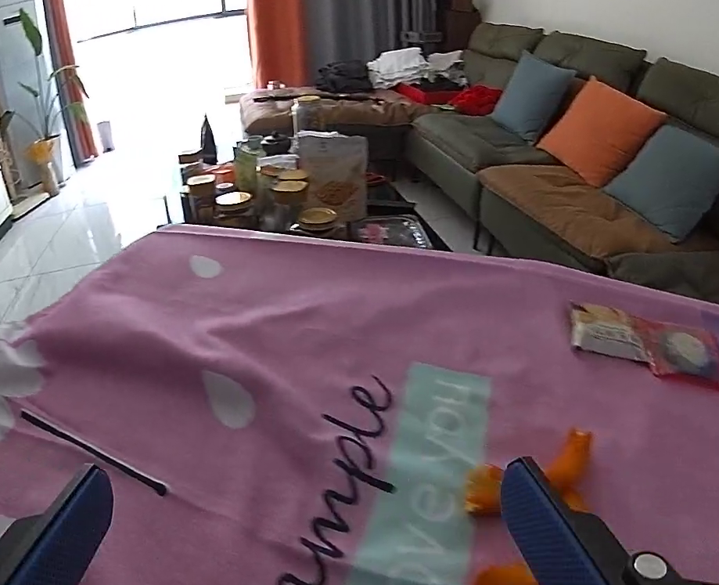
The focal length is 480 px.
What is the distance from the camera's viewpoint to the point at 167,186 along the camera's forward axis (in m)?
2.715

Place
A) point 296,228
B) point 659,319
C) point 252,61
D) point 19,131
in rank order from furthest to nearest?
point 252,61
point 19,131
point 296,228
point 659,319

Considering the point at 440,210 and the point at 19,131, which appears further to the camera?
the point at 19,131

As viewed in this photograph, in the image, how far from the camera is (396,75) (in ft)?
8.905

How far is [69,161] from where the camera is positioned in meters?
3.022

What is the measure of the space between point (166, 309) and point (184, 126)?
415.3 cm

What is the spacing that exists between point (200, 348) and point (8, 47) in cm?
340.4

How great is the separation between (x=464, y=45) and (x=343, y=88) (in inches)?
45.17

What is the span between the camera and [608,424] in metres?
0.244

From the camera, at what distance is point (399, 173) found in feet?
8.111

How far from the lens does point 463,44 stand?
10.323ft

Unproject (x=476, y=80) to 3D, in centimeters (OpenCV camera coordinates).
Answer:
(70.5, -124.8, 258.7)

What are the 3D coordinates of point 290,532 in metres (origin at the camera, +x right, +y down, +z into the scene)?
(-0.028, 0.104, 0.190)

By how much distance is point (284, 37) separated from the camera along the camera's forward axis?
3228mm

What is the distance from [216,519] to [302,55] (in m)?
3.662

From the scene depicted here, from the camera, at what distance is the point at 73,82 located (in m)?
2.844

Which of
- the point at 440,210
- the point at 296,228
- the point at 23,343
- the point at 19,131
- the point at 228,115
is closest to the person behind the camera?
the point at 23,343

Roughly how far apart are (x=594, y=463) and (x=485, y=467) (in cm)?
6.9

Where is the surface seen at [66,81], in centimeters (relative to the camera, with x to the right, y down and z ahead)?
(-206.4, -160.9, 279.0)

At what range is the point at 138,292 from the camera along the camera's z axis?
33.8 cm

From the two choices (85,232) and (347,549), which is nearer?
(347,549)

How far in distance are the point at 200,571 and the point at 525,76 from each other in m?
2.357

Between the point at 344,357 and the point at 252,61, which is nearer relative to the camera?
the point at 344,357
